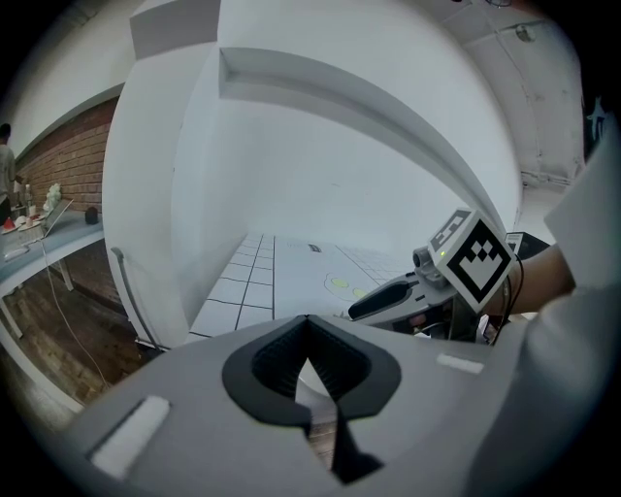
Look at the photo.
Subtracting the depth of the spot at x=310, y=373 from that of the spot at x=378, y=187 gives 48.5 cm.
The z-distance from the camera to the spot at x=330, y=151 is 53.4 cm.
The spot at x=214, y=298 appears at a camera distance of 20.4 cm.
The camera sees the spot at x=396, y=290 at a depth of 17.8 cm.
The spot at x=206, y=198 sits 49.8 cm from the camera.
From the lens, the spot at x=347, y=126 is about 50.2 cm away.
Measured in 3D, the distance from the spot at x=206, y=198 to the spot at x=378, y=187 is 75.9 cm.
